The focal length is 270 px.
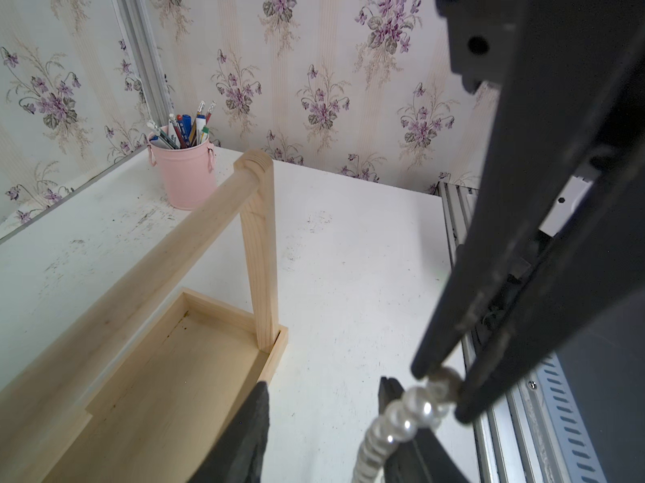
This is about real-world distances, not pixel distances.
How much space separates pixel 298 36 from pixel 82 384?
64.3cm

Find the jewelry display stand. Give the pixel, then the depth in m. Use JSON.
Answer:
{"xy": [180, 250], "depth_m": 0.129}

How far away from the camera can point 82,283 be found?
39.3 centimetres

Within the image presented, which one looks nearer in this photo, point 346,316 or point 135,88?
point 346,316

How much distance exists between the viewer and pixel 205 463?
0.064m

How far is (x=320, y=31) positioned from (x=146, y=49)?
40.5cm

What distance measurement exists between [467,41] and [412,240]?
46.6cm

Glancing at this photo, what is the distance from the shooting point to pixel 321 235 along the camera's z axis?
0.505 meters

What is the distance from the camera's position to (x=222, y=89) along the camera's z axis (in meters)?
0.661

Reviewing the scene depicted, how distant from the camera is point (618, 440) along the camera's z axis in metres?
0.311

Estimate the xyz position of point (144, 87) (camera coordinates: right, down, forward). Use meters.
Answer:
(-0.430, -0.351, 0.664)

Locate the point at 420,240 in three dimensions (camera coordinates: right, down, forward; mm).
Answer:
(189, -1, 519)

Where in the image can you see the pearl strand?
(406, 413)

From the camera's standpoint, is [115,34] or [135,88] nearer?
[115,34]

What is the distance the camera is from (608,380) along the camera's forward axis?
358 millimetres

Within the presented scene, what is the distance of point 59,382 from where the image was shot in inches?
3.47

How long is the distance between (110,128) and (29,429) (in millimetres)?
717

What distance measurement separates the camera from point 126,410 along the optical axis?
29.2 centimetres
